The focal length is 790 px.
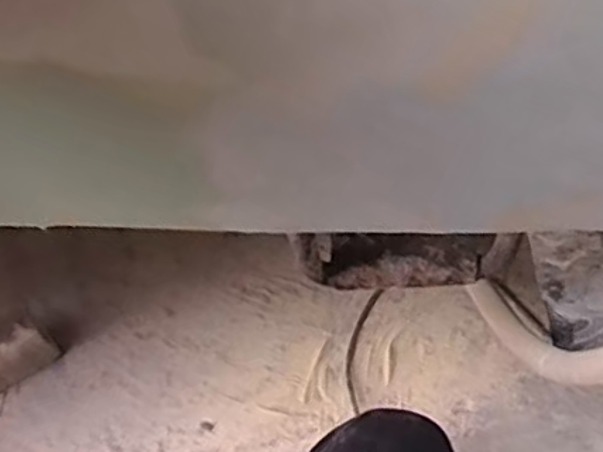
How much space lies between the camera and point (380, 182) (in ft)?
1.495

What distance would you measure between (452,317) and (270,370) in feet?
0.852

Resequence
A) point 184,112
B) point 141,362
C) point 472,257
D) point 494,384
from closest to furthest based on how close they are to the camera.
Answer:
point 184,112, point 472,257, point 494,384, point 141,362

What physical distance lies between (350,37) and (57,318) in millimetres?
992

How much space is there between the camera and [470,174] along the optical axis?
17.19 inches

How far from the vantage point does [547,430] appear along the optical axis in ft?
3.196

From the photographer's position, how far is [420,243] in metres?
0.700

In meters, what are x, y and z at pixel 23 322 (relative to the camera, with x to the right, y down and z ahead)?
(-0.376, 0.132, 1.130)

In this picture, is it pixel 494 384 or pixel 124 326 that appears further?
pixel 124 326

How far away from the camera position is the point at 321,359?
1077 millimetres

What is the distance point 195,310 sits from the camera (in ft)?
3.792

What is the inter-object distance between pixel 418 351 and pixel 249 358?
233mm

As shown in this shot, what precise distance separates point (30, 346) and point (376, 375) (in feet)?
1.523

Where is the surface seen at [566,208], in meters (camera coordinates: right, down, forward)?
(0.162, -0.011, 0.470)

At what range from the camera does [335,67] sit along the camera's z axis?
0.341m

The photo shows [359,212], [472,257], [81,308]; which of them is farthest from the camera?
[81,308]

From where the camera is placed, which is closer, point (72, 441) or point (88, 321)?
point (72, 441)

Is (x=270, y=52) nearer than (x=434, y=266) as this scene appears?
Yes

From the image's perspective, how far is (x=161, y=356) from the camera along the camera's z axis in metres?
1.120

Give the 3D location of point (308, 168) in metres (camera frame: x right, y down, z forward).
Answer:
(0.004, -0.032, 0.441)

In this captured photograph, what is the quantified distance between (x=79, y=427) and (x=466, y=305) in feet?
1.779

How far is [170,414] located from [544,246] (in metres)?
0.541

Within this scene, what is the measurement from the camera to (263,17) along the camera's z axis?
0.319 metres
